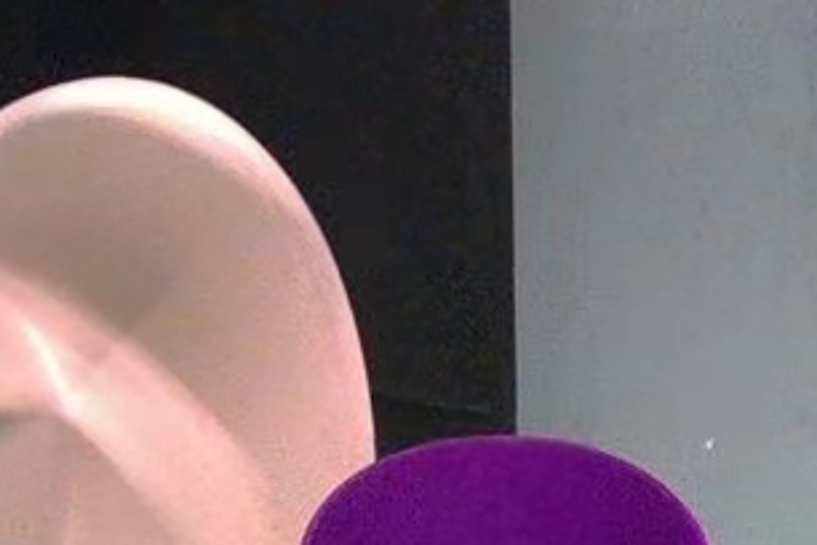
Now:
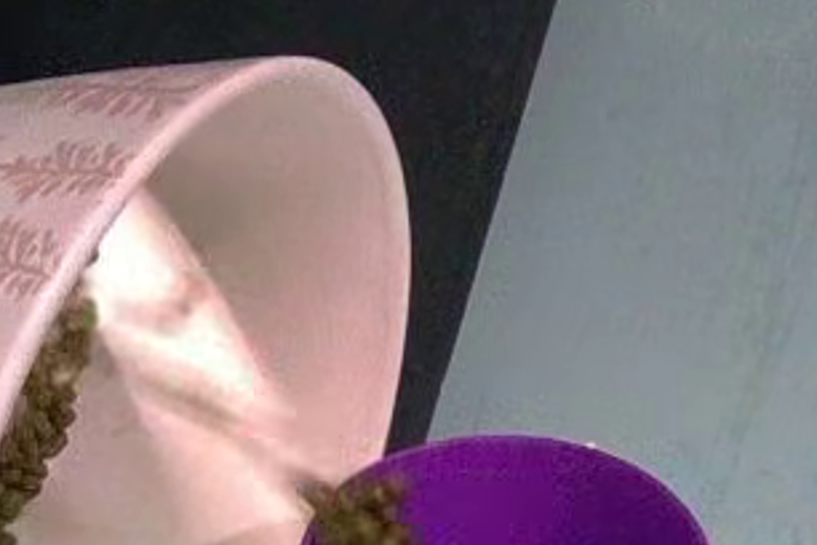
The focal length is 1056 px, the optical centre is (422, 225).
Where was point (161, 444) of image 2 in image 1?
[160, 515]
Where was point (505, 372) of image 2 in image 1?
[601, 398]
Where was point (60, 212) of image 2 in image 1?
out of view
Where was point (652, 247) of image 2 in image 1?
[703, 230]
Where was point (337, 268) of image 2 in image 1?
[266, 291]
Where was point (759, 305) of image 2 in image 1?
out of view
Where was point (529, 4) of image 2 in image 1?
[477, 28]
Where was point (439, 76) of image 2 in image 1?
[397, 117]
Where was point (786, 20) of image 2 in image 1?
out of view
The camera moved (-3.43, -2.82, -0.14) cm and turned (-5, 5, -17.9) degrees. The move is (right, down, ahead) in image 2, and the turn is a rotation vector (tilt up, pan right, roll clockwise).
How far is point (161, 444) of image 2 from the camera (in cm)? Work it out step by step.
Same point in image 1: (160, 515)
Lens distortion: small
Without the rotation = (160, 515) rotated by (5, -5, 17.9) degrees = (2, 317)
Disparity in x = 2 - 161 = -159 px
Pixels from centre = 2 - 422 = -420 px
Depth = (focal length * move right - pixels from centre * move ahead) / disparity = (1056 * (-3.43) - (-420) * (-0.14)) / (-159) = (-3622.08 - 58.8) / (-159) = -3680.88 / (-159) = 23.2 cm
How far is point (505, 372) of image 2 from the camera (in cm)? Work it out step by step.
Same point in image 1: (601, 398)
Lens distortion: small
Without the rotation = (601, 398) rotated by (5, -5, 17.9) degrees = (461, 336)
Disparity in x = 461 - 505 = -44 px
Pixels from centre = 461 - 422 = 39 px
Depth = (focal length * move right - pixels from centre * move ahead) / disparity = (1056 * (-3.43) - 39 * (-0.14)) / (-44) = (-3622.08 - (-5.46)) / (-44) = -3616.62 / (-44) = 82.2 cm
